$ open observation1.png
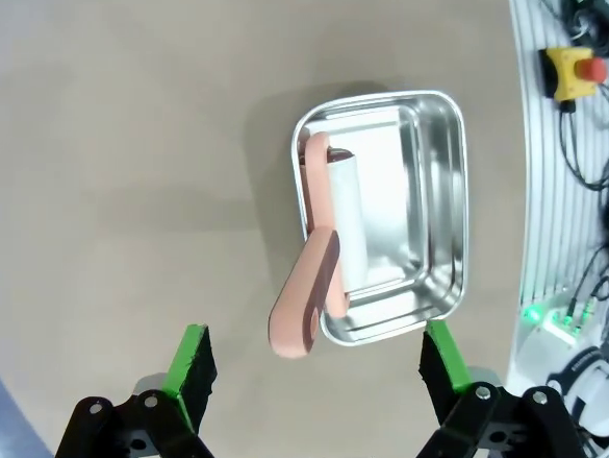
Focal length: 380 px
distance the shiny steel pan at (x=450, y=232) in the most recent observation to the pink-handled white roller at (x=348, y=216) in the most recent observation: 3.8 inches
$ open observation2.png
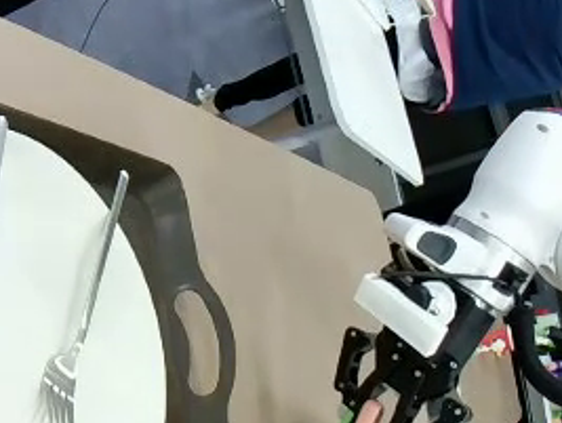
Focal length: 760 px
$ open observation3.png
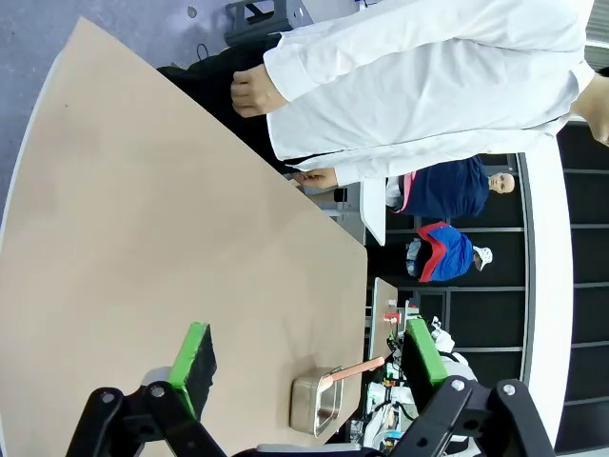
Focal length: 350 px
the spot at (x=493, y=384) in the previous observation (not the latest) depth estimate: 98.1 inches
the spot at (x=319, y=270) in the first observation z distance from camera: 7.6 inches
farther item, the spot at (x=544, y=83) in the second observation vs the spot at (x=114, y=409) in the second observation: the spot at (x=544, y=83) in the second observation
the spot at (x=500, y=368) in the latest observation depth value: 152.7 inches
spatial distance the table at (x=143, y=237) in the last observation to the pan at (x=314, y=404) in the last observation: 17.5 inches
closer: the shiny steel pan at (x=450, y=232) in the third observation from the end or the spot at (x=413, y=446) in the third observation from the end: the shiny steel pan at (x=450, y=232) in the third observation from the end
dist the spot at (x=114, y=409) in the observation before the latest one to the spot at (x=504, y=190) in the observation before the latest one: 14.3 inches
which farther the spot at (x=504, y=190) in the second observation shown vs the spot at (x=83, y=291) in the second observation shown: the spot at (x=504, y=190) in the second observation shown
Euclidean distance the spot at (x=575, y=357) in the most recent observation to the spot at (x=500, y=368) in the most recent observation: 42.7 inches
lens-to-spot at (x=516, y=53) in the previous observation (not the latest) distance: 87.5 inches
